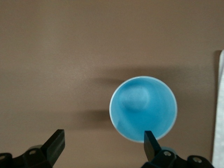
1. What's the remaining forward stroke to the blue cup located at (142, 108)? Reply in plain English.
71 mm ahead.
2. The blue cup located at (142, 108), left or right of the fingertips, and how much? Reply in plain English.
Something like 62 mm to the right.
3. In the camera on the hand, the blue cup located at (142, 108) is how much up or down from the gripper center line? Reply in plain English.
Jog 17 mm up.
